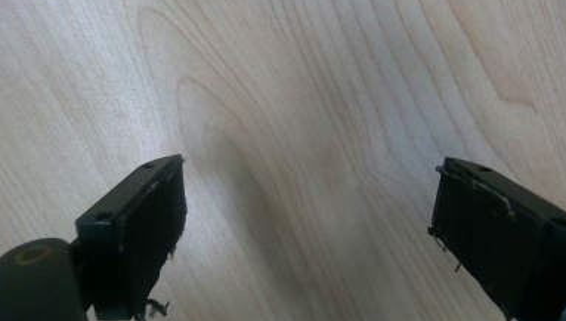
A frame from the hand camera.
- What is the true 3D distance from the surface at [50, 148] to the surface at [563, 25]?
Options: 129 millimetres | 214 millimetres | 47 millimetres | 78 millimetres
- 214 millimetres
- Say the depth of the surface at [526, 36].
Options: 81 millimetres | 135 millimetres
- 135 millimetres
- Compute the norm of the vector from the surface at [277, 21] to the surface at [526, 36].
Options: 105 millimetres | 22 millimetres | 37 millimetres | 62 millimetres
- 105 millimetres
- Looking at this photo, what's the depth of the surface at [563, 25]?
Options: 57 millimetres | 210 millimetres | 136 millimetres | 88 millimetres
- 136 millimetres
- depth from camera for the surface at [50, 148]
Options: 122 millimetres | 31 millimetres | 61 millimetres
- 122 millimetres
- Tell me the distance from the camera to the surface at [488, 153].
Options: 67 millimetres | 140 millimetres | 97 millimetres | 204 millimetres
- 140 millimetres
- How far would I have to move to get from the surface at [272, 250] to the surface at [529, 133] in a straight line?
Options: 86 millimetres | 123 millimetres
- 123 millimetres
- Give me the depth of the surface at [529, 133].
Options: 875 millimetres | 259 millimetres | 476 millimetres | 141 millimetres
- 141 millimetres
